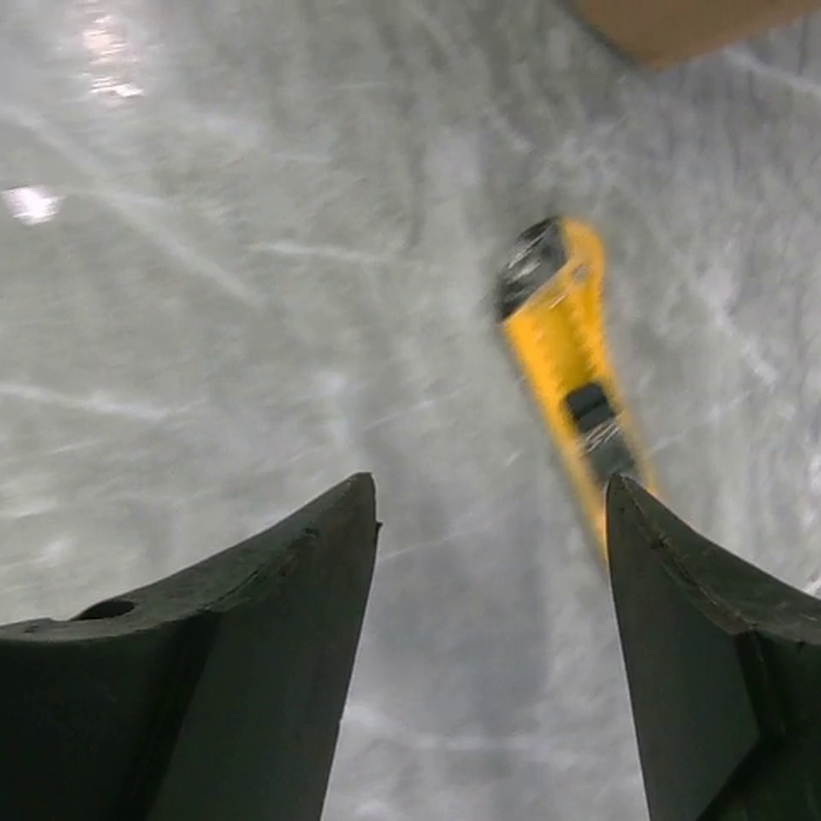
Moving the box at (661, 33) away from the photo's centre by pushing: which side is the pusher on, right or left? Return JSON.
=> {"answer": "left"}
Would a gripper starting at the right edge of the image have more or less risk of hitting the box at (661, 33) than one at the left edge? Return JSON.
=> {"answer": "more"}
